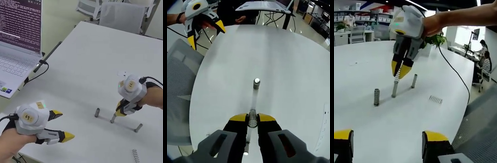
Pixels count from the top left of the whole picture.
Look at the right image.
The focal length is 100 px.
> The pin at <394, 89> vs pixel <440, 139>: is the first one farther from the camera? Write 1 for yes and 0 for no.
1
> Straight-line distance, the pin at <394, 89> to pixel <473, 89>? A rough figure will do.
2.90 m
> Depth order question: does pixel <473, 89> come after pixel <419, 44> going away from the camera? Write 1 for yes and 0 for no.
1
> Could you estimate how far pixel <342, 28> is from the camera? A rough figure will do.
2.44 m
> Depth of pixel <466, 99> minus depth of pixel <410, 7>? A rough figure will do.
0.27 m
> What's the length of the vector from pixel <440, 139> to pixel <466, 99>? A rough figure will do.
0.44 m
